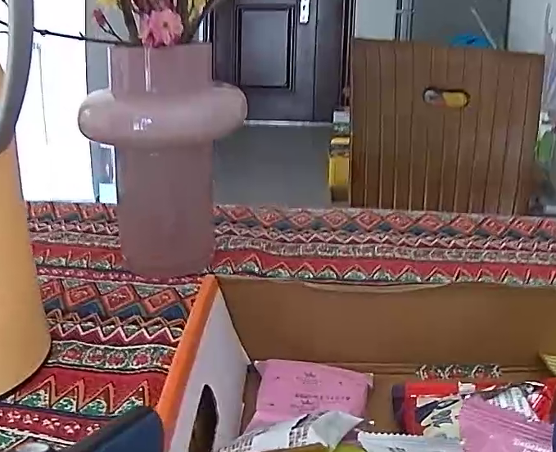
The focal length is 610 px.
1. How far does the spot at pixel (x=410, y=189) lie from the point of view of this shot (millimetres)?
approximately 1234 mm
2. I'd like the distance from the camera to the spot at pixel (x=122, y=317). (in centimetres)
approximately 46.8 cm
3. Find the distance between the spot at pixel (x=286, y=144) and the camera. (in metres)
approximately 4.196 m
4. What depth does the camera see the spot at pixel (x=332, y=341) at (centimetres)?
approximately 38.7 cm
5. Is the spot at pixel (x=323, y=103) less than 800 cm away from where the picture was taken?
yes
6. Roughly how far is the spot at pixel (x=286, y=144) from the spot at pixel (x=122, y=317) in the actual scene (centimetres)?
approximately 378.5 cm
